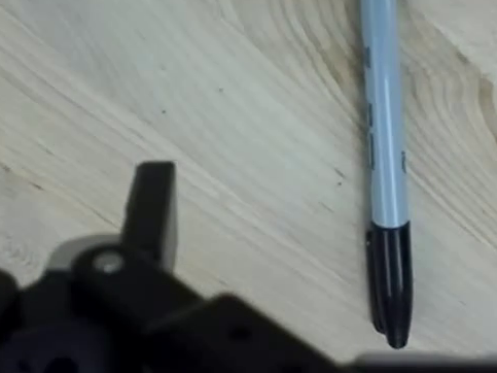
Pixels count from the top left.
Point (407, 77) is 0.0 cm above the table.
